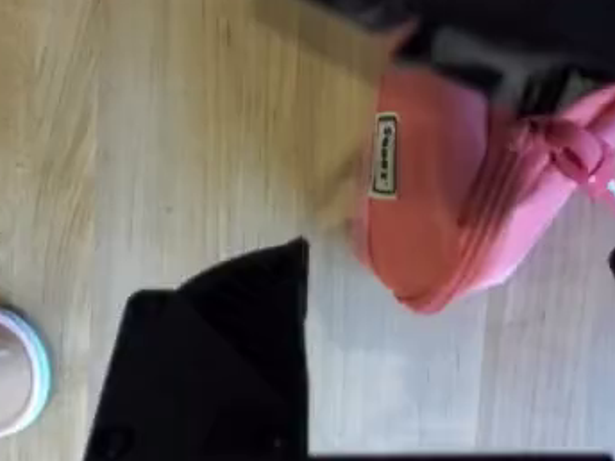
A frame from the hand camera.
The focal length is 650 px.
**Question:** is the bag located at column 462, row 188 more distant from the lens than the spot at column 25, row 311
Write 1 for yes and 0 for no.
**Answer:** 0

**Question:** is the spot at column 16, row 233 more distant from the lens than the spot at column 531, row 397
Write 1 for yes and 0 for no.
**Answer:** 1

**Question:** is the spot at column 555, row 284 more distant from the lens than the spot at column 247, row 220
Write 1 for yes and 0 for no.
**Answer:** 0

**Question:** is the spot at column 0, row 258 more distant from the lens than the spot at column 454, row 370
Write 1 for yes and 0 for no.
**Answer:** 1

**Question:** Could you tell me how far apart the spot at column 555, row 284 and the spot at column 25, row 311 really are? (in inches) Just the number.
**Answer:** 12

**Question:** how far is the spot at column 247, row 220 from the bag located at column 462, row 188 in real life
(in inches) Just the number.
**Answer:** 6

